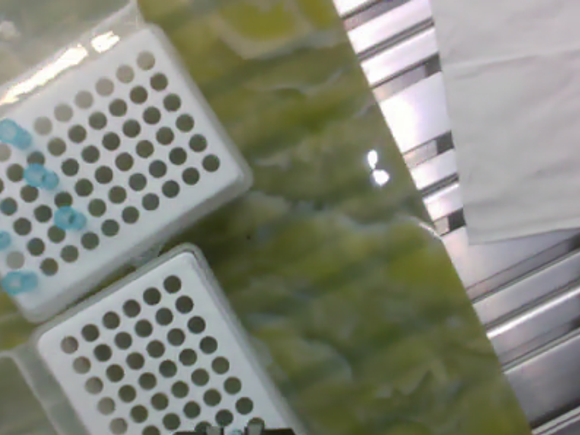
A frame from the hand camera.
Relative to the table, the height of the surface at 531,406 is 0 cm.
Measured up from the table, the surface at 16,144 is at 6 cm.
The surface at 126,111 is 5 cm above the table.
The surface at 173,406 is 6 cm above the table.
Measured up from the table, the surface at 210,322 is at 6 cm.
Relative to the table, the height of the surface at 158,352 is 5 cm.
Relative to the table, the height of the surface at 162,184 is 6 cm.
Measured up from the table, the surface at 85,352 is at 6 cm.
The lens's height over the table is 35 cm.
